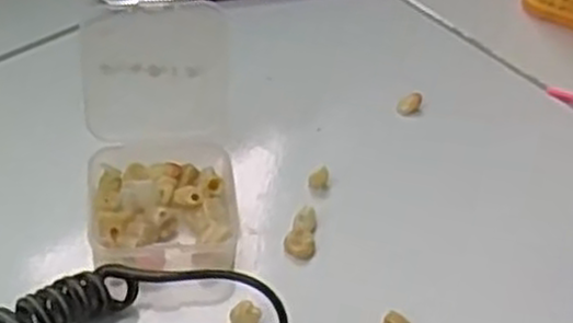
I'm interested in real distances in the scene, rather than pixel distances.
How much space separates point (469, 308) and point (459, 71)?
13.6 cm

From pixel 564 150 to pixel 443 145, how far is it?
0.052 metres

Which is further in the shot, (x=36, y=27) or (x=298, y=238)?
(x=36, y=27)

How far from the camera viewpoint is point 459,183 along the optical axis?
35.5 centimetres

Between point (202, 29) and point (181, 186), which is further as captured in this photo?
point (202, 29)

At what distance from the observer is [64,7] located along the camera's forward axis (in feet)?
1.379

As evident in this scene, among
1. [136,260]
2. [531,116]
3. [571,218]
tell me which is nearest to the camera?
[136,260]

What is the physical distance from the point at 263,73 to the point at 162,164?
7.5cm

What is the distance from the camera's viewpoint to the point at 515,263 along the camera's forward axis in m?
0.327

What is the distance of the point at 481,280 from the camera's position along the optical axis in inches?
12.63

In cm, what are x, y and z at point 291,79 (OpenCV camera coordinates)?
(0.2, -3.7, 38.5)

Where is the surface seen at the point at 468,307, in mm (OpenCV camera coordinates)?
(66, 53, 312)

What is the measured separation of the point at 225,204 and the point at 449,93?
5.09 inches

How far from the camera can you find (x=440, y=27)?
433 millimetres

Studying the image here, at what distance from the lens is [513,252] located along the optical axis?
0.330m

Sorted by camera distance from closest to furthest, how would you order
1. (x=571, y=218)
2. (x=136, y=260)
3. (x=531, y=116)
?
(x=136, y=260) < (x=571, y=218) < (x=531, y=116)

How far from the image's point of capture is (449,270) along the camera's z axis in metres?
0.322

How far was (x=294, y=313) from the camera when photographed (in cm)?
30.3

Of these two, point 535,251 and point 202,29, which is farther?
point 202,29

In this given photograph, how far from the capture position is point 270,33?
405 mm

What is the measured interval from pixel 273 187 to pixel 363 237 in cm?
4.0

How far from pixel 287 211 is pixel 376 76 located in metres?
0.098

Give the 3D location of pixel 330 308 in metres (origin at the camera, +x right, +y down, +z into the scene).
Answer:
(0.016, 0.053, 0.306)
